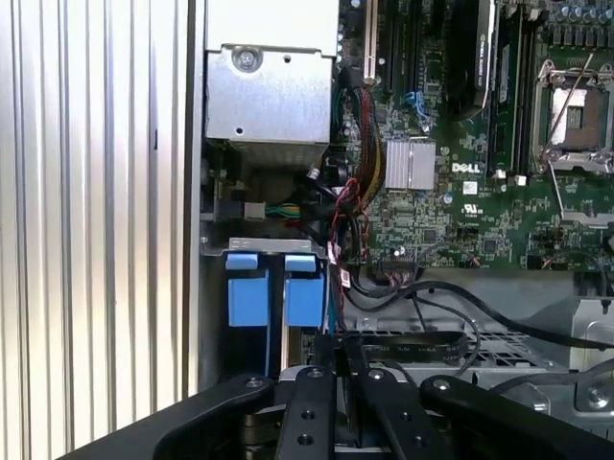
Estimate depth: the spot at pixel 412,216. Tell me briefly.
Approximately 0.346 meters.
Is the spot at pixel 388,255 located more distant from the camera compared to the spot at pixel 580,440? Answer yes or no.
yes
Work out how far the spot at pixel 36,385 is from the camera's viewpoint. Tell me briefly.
Somewhere near 0.352 meters.
